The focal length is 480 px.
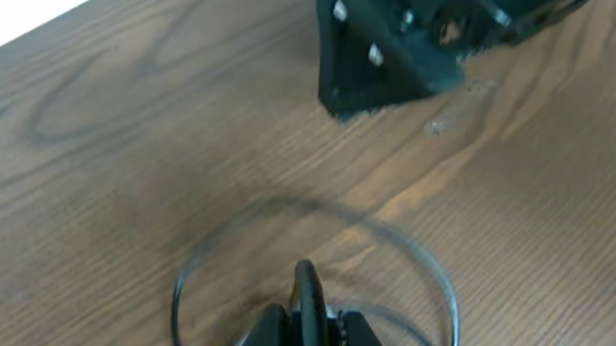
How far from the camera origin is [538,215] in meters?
0.363

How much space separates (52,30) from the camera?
0.441 meters

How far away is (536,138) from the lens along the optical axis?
391 mm

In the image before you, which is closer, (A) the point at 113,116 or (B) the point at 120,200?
(B) the point at 120,200

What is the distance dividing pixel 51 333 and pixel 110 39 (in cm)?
25.5

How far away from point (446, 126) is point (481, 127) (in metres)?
0.030

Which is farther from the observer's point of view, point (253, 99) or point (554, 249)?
point (253, 99)

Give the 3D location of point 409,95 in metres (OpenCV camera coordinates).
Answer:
(0.036, -0.028, 0.171)

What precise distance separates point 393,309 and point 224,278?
4.74 inches

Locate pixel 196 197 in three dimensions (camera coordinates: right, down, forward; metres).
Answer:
(-0.085, 0.019, 0.370)

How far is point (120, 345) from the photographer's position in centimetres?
32.4

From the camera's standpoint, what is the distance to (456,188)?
0.372 m

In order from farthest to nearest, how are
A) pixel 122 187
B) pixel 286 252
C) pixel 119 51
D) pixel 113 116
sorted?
pixel 119 51 > pixel 113 116 > pixel 122 187 > pixel 286 252

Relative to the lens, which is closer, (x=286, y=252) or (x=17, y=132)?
(x=286, y=252)

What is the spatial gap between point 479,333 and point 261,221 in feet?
0.565

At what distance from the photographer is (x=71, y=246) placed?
35.3 centimetres

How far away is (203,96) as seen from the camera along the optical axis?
0.410 m

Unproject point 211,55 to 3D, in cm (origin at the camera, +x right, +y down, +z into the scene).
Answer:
(-8.6, -10.5, 42.9)

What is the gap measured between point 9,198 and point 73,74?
11.9 centimetres

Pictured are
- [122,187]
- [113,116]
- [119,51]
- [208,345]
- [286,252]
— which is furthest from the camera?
[119,51]

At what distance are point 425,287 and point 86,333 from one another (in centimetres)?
23.5

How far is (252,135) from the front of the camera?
393 mm

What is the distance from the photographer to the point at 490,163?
381mm
